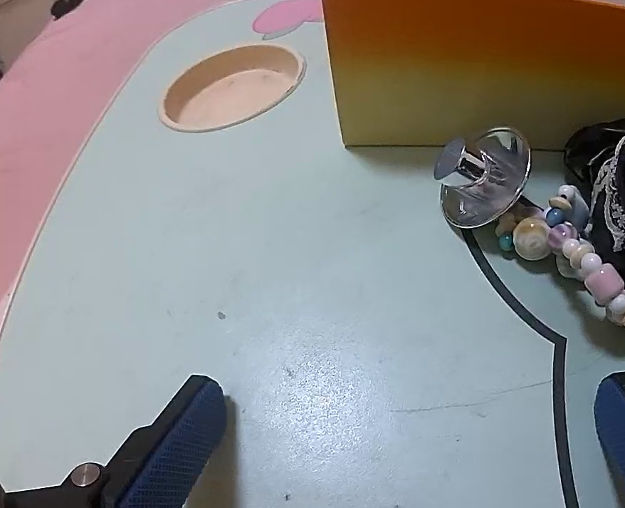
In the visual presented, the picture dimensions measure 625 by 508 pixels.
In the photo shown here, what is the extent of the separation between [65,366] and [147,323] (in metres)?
0.039

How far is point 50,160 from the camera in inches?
19.82

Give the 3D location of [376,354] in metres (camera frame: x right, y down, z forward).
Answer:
(0.017, 0.028, 0.120)

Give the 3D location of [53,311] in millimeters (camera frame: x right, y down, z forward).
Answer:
(-105, 22, 153)

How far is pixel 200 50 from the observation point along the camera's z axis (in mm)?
246

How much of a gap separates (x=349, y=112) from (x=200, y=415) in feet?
0.365

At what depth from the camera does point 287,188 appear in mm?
162

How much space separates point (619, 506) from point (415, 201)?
0.116 metres

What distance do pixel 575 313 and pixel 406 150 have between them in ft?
0.284

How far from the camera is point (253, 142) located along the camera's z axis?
18.1cm

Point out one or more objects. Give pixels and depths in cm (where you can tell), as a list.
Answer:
- orange box [552,68]: 11.7 cm
- desk [281,311]: 13.4 cm
- clear suction hook [484,185]

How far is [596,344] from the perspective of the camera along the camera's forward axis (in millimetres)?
105

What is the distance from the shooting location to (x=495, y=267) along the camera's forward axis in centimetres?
12.7

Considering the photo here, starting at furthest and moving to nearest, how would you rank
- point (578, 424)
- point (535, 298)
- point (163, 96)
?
point (163, 96)
point (535, 298)
point (578, 424)

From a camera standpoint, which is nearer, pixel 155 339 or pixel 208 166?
pixel 155 339

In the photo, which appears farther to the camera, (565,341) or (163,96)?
(163,96)

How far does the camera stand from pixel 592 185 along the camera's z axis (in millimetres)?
122

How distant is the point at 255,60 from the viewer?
0.778 ft
